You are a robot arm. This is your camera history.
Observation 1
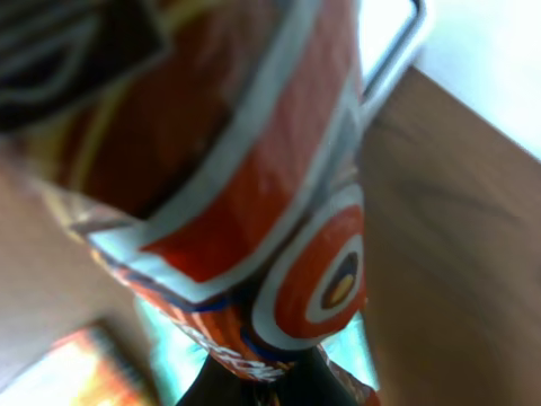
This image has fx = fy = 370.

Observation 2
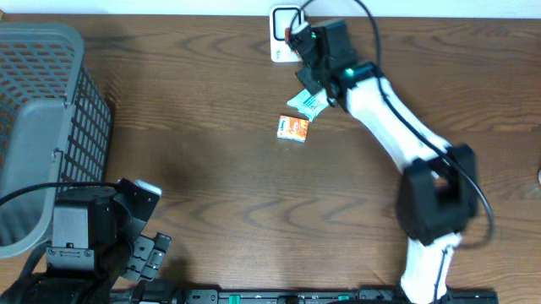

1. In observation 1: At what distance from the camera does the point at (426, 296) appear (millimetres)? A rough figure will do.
278
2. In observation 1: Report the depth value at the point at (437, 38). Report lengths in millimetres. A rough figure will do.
307
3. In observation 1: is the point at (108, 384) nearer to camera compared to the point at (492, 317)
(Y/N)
Y.
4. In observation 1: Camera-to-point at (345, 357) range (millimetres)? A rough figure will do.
245
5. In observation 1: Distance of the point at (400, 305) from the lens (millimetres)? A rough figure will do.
272
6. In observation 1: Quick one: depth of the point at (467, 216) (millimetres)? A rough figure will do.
306
